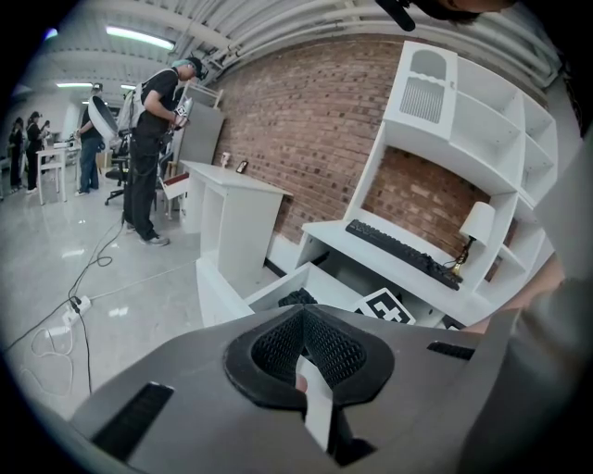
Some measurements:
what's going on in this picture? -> a gripper is in front of white furniture along a brick wall, with a few people standing in the room on the left.
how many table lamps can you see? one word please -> one
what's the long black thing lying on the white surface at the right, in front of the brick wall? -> it's a black keyboard.
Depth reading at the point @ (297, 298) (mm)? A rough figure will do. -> 284
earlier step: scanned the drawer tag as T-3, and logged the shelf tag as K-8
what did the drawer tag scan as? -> it scanned as T-3
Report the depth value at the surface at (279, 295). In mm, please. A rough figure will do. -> 315
